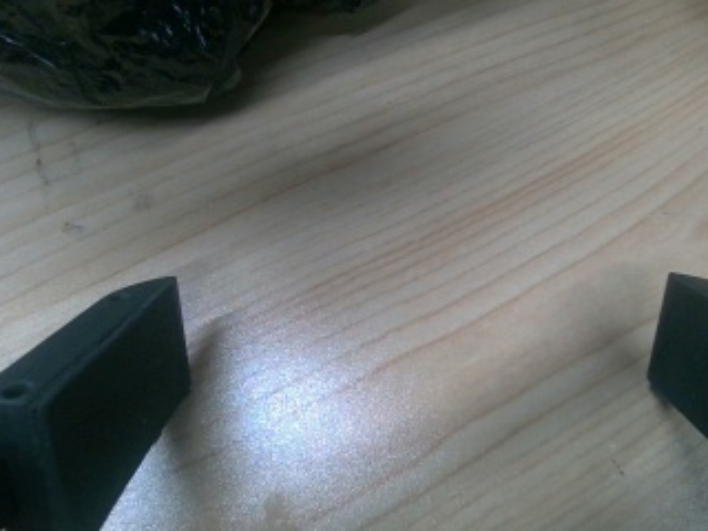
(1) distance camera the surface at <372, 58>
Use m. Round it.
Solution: 0.14 m
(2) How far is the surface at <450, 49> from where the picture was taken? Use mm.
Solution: 140 mm
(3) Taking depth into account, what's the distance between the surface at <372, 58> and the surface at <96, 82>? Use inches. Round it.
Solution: 3 in
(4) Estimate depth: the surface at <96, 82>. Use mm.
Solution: 109 mm
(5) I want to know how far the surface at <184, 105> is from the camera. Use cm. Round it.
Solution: 12 cm
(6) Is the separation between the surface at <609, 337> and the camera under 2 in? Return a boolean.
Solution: false
